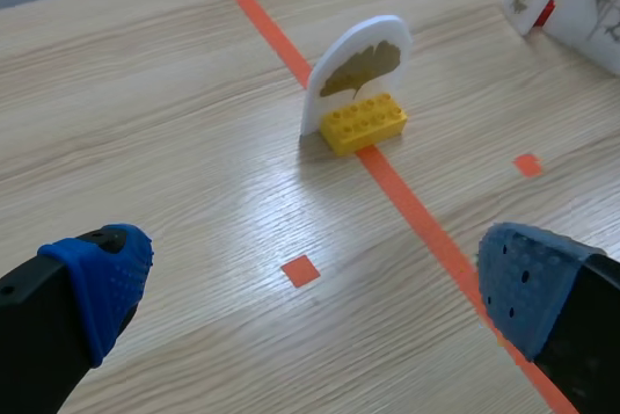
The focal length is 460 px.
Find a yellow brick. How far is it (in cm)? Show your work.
Location: (365, 123)
Edges: (325, 138), (401, 109)
Span in the image = √((401 - 325)² + (138 - 109)²) = 81 px
Physical span ≈ 6.8 cm
Depth = focal length · physical span / span in the image = 460 · 6.8 / 81 = 38.6 cm
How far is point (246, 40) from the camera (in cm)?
43.6
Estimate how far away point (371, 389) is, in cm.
28.1
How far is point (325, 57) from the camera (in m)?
0.31
